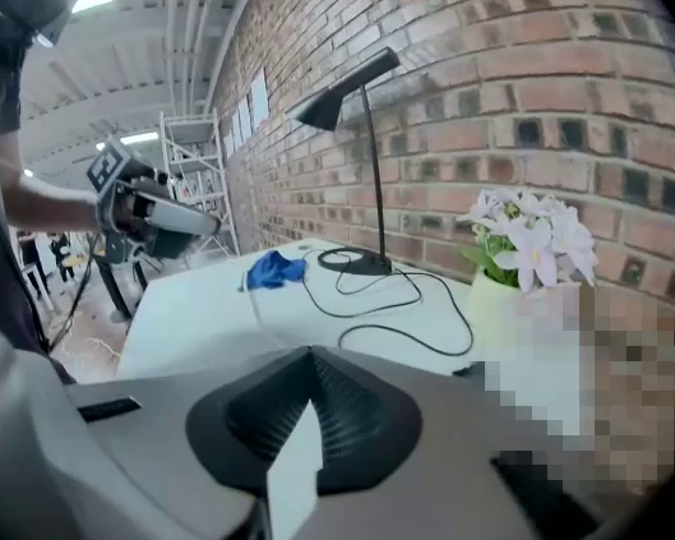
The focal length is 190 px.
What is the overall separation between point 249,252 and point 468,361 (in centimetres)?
186.8

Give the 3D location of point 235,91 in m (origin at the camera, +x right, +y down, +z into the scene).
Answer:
(-0.734, -1.339, 0.947)

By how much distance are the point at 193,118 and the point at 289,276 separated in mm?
2244

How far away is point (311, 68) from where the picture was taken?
436mm

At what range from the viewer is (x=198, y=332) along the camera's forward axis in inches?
10.51

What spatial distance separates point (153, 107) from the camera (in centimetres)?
144.5

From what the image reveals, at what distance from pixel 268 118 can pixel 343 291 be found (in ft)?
3.066

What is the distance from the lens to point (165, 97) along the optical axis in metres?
1.451

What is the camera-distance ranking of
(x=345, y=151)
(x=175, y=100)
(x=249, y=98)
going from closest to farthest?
(x=345, y=151) → (x=249, y=98) → (x=175, y=100)

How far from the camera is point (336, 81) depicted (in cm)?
30.8

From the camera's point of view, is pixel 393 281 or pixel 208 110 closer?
pixel 393 281

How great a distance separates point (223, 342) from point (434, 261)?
17.44 inches

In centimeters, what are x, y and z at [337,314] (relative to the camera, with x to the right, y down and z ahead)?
(0.1, 7.5, 32.1)

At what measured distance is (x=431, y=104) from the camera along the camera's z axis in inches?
11.26

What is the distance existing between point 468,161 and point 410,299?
0.906 ft

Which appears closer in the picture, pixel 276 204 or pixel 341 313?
pixel 341 313

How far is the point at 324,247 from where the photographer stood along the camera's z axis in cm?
64.8

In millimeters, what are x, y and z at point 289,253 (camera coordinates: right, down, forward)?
(-157, -53, 610)

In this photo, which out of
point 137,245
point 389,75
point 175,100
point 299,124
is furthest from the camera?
point 175,100

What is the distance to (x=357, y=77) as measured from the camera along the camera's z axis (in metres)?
0.280

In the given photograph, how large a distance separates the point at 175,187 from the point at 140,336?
7.112 feet

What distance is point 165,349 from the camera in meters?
0.221
